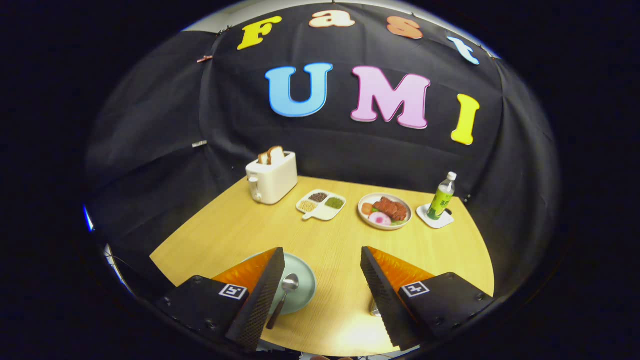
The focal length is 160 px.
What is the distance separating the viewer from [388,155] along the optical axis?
74.7 cm

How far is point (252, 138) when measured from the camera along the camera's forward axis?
84.0cm

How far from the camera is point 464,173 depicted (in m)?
0.69

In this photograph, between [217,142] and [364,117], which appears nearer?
[364,117]

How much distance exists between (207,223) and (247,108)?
0.70m

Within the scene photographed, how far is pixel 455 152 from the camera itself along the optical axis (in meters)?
0.64

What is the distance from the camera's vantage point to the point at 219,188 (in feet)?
3.31

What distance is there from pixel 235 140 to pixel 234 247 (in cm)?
77.3

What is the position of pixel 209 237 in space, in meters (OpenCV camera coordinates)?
(-0.376, 0.191, 0.421)

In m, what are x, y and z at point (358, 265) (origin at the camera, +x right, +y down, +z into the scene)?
(0.090, 0.230, 0.368)

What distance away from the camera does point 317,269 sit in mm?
359

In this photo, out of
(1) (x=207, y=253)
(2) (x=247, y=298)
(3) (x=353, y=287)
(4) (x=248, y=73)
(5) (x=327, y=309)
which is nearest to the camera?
(2) (x=247, y=298)

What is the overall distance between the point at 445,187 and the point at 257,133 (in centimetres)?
92.7

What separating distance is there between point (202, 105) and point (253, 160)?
0.58 meters

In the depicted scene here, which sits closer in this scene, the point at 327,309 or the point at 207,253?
the point at 327,309

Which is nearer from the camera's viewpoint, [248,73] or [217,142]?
[248,73]

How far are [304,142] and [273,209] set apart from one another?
1.378 ft

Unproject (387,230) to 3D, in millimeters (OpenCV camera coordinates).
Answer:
(211, 165, 495)

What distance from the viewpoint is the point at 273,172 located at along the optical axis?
57.0cm

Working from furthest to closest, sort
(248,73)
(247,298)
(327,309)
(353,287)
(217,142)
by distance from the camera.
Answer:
(217,142) > (248,73) > (353,287) > (327,309) > (247,298)

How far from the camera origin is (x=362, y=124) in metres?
0.69

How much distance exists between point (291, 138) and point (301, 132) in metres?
0.07

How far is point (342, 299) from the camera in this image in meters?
0.28
